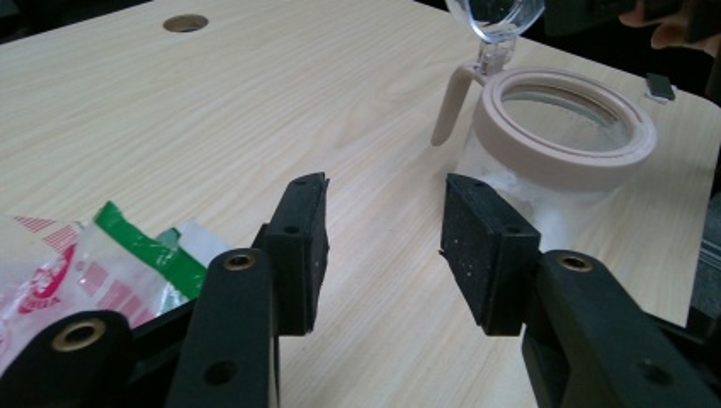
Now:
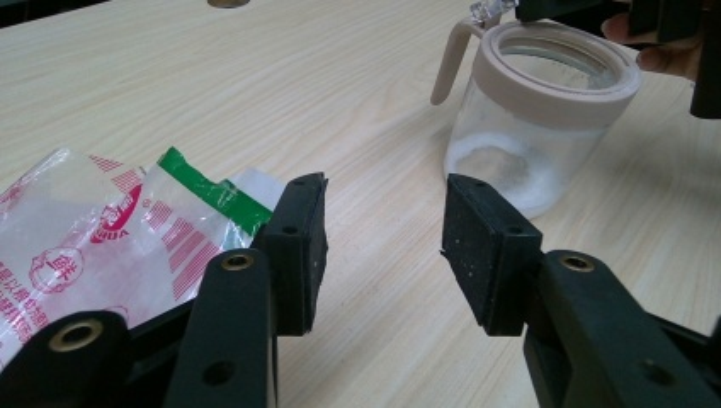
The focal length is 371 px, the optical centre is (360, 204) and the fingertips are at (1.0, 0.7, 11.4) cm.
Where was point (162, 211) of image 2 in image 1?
[97, 274]
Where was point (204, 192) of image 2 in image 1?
[142, 252]
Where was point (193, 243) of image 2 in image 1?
[130, 310]
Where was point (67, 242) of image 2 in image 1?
out of view
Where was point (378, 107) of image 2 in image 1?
[339, 133]
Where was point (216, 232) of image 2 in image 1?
[154, 297]
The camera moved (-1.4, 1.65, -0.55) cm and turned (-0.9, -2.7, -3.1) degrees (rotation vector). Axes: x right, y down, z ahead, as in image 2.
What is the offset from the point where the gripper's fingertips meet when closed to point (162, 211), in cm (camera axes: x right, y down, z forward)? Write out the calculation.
Match in image 1: (97, 274)
Lens distortion: small
Corrected for the turn = (97, 274) rotated by (0.9, 2.7, 3.1) degrees = (120, 253)
Parallax in x = 120 - 162 = -42 px
Pixels from centre = 120 - 360 = -240 px
Depth = (focal length * move right - pixels from centre * move ahead) / parallax = (371 * (-1.4) - (-240) * (-0.55)) / (-42) = (-519.4 - 132) / (-42) = -651.4 / (-42) = 15.5 cm
Right of the camera = (x - centre x) * depth / focal length = (162 - 360) * 15.5 / 371 = -8.3 cm
Down from the camera = (y - centre y) * depth / focal length = (211 - 204) * 15.5 / 371 = 0.3 cm
From the fingertips = (right, down, depth) - fingertips = (-8.3, 0.3, 15.5) - (1.0, 0.7, 11.4) = (-9.3, -0.4, 4.1) cm
Would the fingertips close on that exact spot? no
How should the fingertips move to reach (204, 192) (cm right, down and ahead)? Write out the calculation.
Match in image 1: (142, 252)
Lens distortion: small
Corrected for the turn = (142, 252) rotated by (0.9, 2.7, 3.1) degrees = (163, 234)
Parallax in y = 234 - 192 = 42 px
Pixels from centre = 234 - 204 = 30 px
Depth = (focal length * move down - pixels from centre * move ahead) / parallax = (371 * 1.65 - 30 * (-0.55)) / 42 = (612.15 - (-16.5)) / 42 = 628.65 / 42 = 15.0 cm
Right of the camera = (x - centre x) * depth / focal length = (204 - 360) * 15.0 / 371 = -6.3 cm
Down from the camera = (y - centre y) * depth / focal length = (192 - 204) * 15.0 / 371 = -0.5 cm
From the fingertips = (right, down, depth) - fingertips = (-6.3, -0.5, 15.0) - (1.0, 0.7, 11.4) = (-7.3, -1.2, 3.6) cm
Would the fingertips close on that exact spot? no
